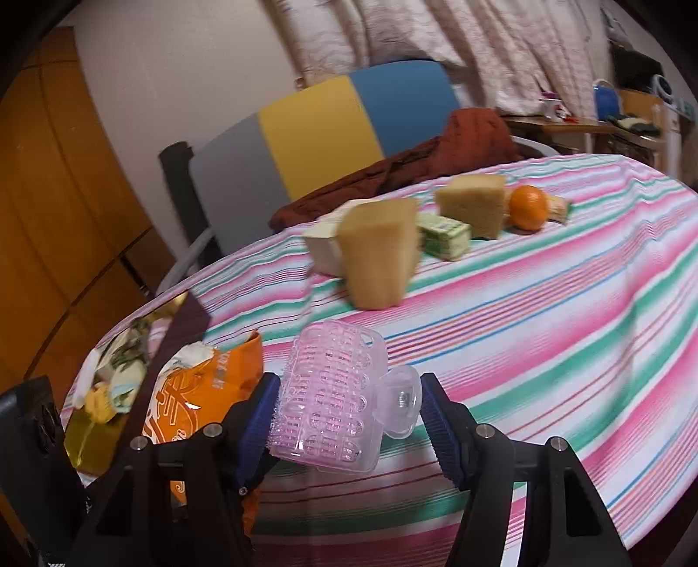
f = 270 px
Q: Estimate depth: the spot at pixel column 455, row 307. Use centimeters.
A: 20.1 cm
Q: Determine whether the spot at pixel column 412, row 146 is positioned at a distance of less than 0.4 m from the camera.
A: no
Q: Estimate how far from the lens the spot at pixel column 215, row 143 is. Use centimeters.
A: 83.7 cm
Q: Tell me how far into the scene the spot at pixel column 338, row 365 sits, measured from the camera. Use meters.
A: 0.108 m
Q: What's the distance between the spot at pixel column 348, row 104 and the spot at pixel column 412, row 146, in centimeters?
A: 27.8 cm
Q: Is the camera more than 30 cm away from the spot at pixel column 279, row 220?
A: yes
